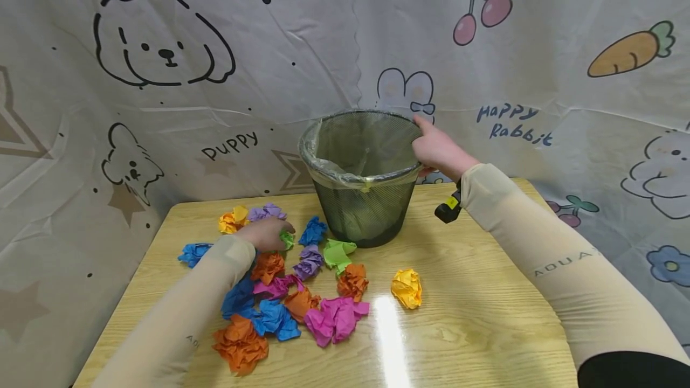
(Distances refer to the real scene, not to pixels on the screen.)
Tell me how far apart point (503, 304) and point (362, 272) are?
0.28 meters

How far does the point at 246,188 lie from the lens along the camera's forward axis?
0.73 meters

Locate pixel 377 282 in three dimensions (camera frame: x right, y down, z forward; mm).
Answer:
(54, 204, 557)

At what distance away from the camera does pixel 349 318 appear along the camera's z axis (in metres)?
0.47

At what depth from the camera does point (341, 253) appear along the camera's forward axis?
563 millimetres

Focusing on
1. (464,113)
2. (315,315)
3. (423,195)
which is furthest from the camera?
(423,195)

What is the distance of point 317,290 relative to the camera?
552 mm

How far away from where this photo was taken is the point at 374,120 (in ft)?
1.85

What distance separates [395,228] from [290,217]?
275mm

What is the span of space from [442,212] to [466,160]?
0.09 m

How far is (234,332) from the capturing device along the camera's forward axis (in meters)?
0.46

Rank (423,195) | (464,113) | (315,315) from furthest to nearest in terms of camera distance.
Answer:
(423,195) → (464,113) → (315,315)

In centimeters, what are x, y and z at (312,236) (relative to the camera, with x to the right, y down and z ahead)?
(-8.8, 10.6, 60.7)

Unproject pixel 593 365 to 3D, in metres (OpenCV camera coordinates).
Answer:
(0.220, 0.172, 0.243)

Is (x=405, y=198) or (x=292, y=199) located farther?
(x=292, y=199)

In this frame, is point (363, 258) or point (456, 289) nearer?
point (456, 289)

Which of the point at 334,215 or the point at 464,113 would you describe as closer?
the point at 334,215

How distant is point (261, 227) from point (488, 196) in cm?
38.1

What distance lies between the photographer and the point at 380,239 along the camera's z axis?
62.7 centimetres

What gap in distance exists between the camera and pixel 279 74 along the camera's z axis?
50.7cm

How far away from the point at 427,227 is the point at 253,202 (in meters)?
0.43

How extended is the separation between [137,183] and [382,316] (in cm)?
69.3

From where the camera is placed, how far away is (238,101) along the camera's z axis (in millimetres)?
537
